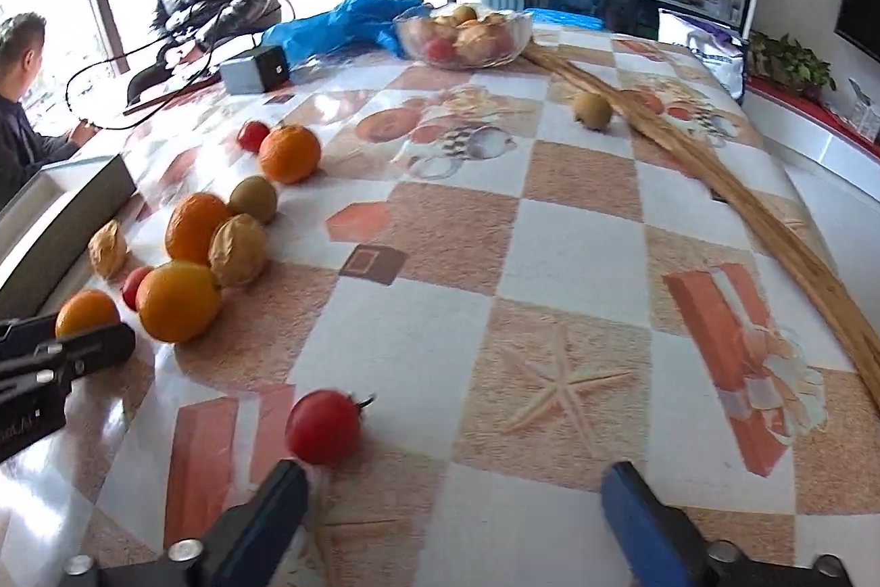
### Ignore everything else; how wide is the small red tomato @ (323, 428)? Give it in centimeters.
2cm.

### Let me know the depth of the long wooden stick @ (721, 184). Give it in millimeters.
188mm.

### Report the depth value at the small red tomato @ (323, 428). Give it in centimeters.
11cm.

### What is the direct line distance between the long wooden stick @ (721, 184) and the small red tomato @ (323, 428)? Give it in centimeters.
23cm.

